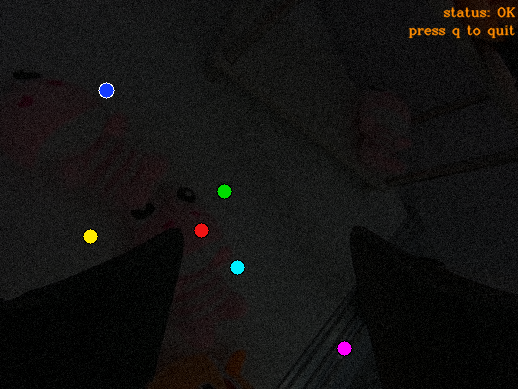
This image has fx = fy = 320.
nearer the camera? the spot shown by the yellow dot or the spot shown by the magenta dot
The spot shown by the yellow dot
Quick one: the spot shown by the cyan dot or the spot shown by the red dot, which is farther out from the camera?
The spot shown by the cyan dot
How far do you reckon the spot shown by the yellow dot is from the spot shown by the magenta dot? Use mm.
523 millimetres
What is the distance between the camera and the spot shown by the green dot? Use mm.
529 millimetres
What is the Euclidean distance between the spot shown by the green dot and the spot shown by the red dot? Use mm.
139 millimetres
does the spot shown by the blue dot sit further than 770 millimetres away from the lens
No
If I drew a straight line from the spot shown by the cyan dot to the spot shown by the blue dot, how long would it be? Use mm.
327 millimetres
